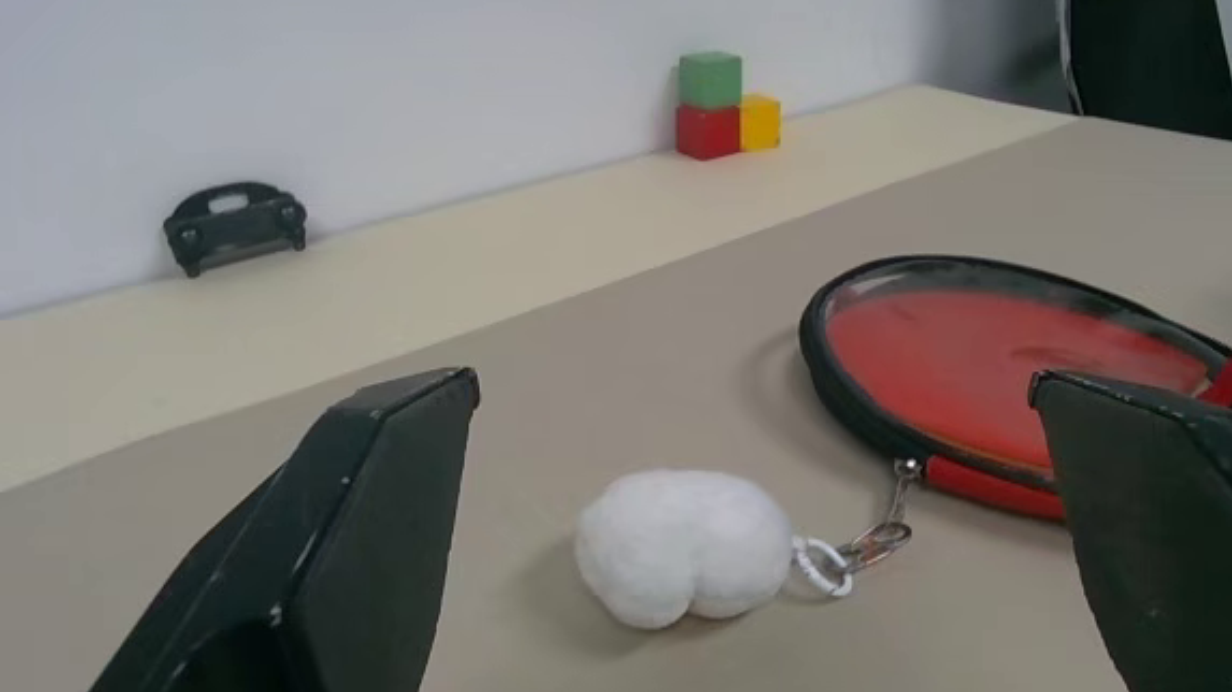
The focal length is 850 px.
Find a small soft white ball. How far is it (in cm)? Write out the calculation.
Position in the image: (676, 544)
Edge pixels: (577, 550), (790, 550)
Size in pixels = 790 - 577 = 213 px
Physical size ~ 6.5 cm
Depth = focal length * physical size / size in pixels = 850 * 6.5 / 213 = 25.9 cm
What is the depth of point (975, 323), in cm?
40.4
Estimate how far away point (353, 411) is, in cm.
7.9
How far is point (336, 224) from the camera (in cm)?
59.3
